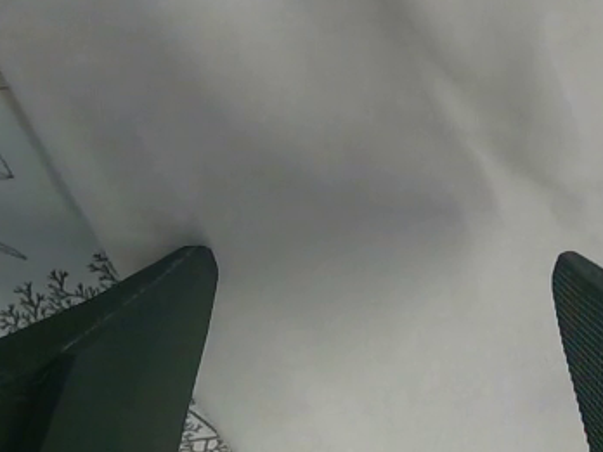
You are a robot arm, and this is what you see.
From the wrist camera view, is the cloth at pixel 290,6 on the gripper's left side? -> yep
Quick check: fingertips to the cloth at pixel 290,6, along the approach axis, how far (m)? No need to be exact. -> 0.03
